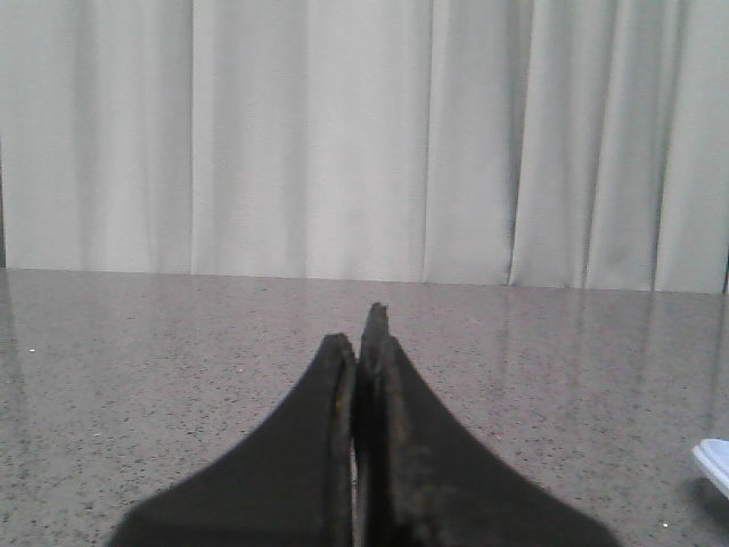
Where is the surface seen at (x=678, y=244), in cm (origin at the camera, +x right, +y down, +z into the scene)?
(42.3, -0.5, 76.2)

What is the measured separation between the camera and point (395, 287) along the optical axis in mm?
745

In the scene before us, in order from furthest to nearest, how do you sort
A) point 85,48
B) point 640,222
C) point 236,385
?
point 640,222 > point 85,48 > point 236,385

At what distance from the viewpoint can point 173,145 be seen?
735 mm

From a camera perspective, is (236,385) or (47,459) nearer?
(47,459)

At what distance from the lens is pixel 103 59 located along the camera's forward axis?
71.5 centimetres

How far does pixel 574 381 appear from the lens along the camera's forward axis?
460 mm

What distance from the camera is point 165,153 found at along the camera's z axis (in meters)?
0.738

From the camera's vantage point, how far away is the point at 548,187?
74.1cm

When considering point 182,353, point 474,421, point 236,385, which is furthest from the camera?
point 182,353

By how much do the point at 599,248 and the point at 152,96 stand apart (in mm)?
626

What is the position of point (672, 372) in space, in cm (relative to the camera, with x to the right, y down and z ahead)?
(26.5, 10.7, 48.6)

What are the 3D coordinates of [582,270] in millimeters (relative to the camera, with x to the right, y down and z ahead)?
(297, 31, 769)

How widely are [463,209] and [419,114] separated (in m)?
0.138

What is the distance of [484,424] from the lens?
1.257ft

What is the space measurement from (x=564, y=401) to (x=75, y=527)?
32.6 centimetres

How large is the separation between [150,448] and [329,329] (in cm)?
24.7

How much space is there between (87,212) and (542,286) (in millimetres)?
628

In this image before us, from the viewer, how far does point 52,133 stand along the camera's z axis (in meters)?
0.735

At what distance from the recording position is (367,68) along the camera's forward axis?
28.22 inches

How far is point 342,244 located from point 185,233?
214 mm

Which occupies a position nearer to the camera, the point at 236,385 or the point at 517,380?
the point at 236,385

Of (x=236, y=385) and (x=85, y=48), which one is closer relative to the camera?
(x=236, y=385)
